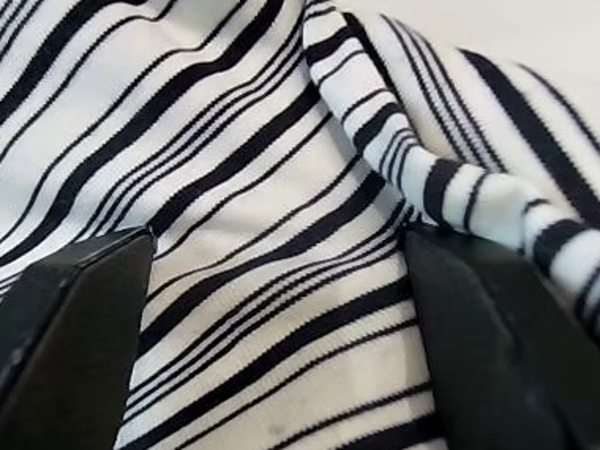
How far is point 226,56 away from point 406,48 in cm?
4.3

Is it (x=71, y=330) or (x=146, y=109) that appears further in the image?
(x=146, y=109)

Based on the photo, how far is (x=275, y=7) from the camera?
11.5 centimetres

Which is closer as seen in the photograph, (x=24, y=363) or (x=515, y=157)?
(x=24, y=363)

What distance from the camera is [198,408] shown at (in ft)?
0.302

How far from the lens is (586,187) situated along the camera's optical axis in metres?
0.087

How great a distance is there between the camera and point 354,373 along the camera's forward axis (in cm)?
8.9

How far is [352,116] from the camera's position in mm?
100

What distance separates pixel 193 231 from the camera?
10.7cm

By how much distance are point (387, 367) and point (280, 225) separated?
36mm

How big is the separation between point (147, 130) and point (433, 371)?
8.2 centimetres

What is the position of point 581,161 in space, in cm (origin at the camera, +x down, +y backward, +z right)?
(-1.2, -8.9, 5.1)

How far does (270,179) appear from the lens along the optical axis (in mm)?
107

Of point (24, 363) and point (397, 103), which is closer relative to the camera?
point (24, 363)

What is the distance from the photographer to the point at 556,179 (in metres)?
0.089

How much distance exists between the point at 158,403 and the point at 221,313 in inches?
0.82

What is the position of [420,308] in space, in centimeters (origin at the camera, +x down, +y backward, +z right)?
(1.5, -8.8, 2.2)

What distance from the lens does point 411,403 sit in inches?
3.33

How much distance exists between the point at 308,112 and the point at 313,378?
57 mm

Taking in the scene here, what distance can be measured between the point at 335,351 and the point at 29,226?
0.084m

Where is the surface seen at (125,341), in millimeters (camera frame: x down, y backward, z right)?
(20, -80, -29)
